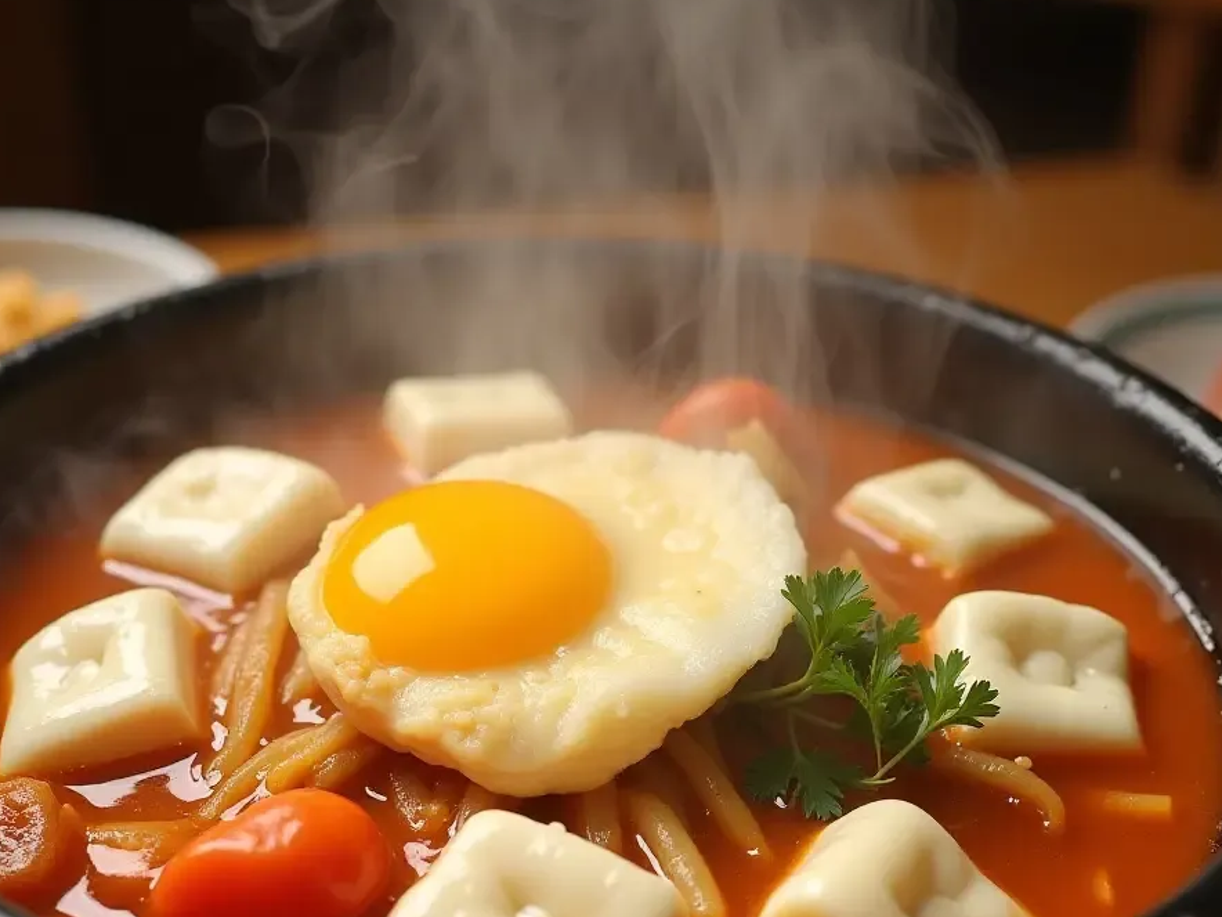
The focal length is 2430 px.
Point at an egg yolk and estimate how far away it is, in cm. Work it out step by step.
Pixel: (467, 577)
Edge pixels: (322, 585), (608, 566)
Apparent size = sqrt((608 - 322)^2 + (585 - 566)^2) = 287 px
Real size ≈ 4.4 cm
Depth = focal length * real size / apparent size = 2430 * 4.4 / 287 = 37.3 cm
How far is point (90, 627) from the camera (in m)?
0.376
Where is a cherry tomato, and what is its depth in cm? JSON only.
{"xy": [271, 876], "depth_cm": 32.2}
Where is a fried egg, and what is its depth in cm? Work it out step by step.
Pixel: (550, 606)
Edge pixels: (308, 661), (801, 547)
Apparent size = sqrt((801 - 308)^2 + (661 - 547)^2) = 506 px
Real size ≈ 7.6 cm
Depth = focal length * real size / apparent size = 2430 * 7.6 / 506 = 36.5 cm
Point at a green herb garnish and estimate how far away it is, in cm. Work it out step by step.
Pixel: (870, 692)
Edge pixels: (788, 800), (910, 616)
Apparent size = sqrt((910 - 788)^2 + (800 - 616)^2) = 221 px
Real size ≈ 3.2 cm
Depth = focal length * real size / apparent size = 2430 * 3.2 / 221 = 35.2 cm
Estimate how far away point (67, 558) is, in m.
0.413
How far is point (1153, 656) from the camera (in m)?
0.395
